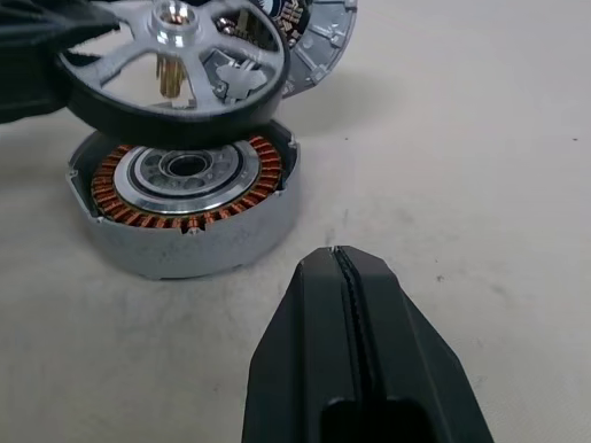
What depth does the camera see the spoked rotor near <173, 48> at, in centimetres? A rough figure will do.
14 centimetres.
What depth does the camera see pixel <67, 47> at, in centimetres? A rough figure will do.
12 centimetres.
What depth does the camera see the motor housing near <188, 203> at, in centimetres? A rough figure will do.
16 centimetres.
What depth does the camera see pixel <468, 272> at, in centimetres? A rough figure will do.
17 centimetres.
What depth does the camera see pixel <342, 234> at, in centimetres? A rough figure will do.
18 centimetres.
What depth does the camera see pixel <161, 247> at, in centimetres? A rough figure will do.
15 centimetres.
